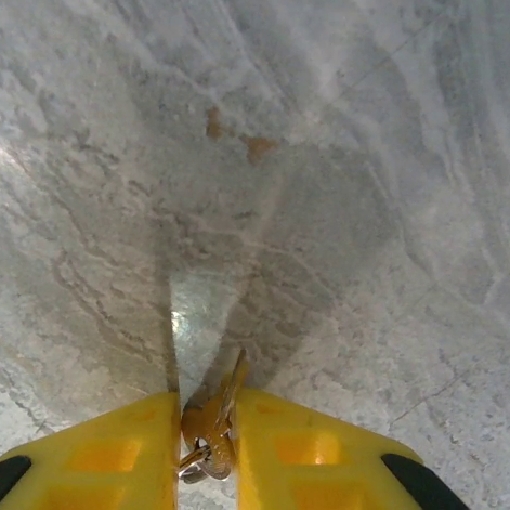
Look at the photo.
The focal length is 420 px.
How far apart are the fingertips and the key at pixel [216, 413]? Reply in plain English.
The distance from the fingertips to the key at pixel [216, 413] is 0.4 cm.
